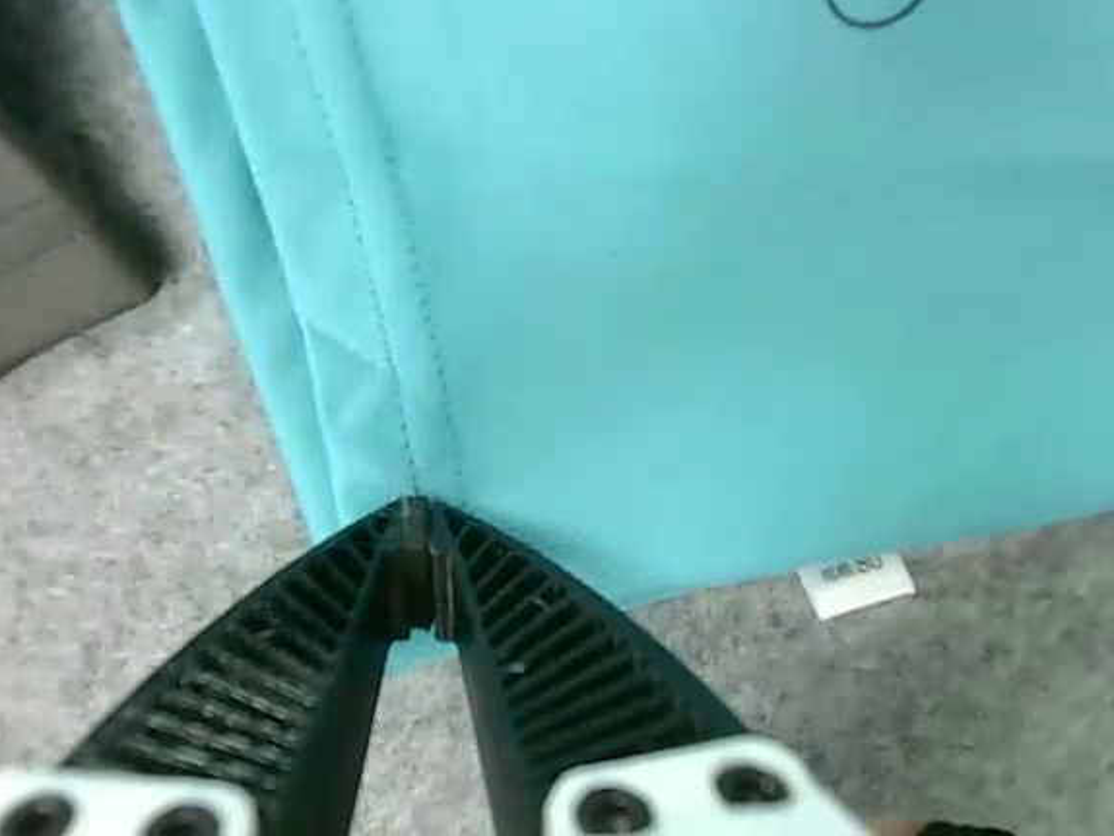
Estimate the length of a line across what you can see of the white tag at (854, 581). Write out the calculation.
Real size ≈ 1.6 cm
Opposite edges: (808, 596), (906, 566)
Size in pixels = sqrt((906 - 808)^2 + (596 - 566)^2) = 102 px
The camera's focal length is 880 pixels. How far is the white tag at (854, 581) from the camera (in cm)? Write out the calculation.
Distance from the camera = focal length * real size / size in pixels = 880 * 1.6 / 102 = 13.8 cm
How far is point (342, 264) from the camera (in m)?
0.12
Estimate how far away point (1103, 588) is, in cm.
13.8
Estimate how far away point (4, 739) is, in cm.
16.0
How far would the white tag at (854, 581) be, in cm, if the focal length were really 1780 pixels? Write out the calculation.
Distance from the camera = focal length * real size / size in pixels = 1780 * 1.6 / 102 = 27.9 cm
